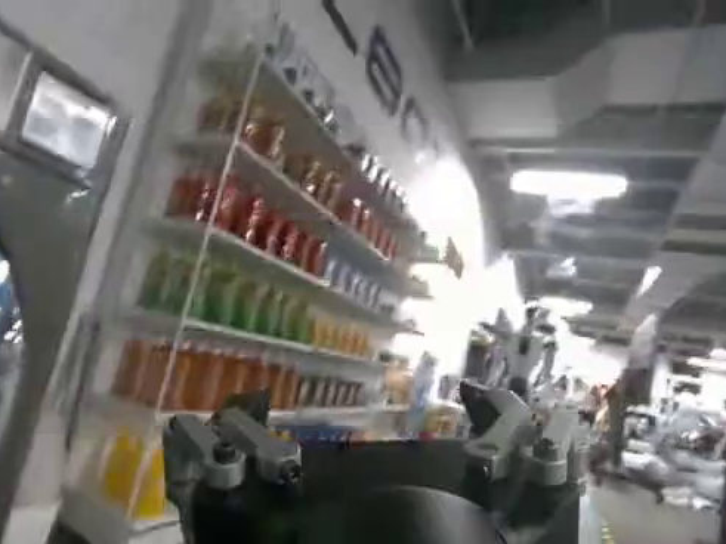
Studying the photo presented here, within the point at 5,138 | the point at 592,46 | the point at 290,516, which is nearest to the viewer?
the point at 290,516

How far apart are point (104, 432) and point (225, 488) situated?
1.694 meters

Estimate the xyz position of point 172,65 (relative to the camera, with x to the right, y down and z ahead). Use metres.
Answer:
(-0.717, -0.771, 1.819)

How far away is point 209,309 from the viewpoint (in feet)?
5.856

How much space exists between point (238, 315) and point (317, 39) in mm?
1745

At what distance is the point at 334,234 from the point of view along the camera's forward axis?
259.8 cm

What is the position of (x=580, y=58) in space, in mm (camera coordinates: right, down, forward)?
(1845, -1812, 4232)

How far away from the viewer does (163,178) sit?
1747mm

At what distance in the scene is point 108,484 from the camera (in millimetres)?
1471

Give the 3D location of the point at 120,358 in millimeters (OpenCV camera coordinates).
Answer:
(-828, 295, 1632)

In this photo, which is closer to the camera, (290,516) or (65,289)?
(290,516)

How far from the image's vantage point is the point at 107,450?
1.519m

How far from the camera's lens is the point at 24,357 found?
24.87 inches

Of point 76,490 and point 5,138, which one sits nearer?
point 5,138

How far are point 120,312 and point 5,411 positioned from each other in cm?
107.2

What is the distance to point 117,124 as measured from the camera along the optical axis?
27.12 inches

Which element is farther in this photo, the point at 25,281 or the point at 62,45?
the point at 62,45

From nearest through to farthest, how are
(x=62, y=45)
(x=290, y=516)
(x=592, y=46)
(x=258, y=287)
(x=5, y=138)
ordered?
(x=290, y=516), (x=5, y=138), (x=62, y=45), (x=258, y=287), (x=592, y=46)

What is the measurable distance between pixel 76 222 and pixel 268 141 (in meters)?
1.368

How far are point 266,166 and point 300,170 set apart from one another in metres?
0.401

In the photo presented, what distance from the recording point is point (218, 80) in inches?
72.68

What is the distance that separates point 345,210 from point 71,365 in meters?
1.619

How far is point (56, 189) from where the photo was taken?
24.86 inches
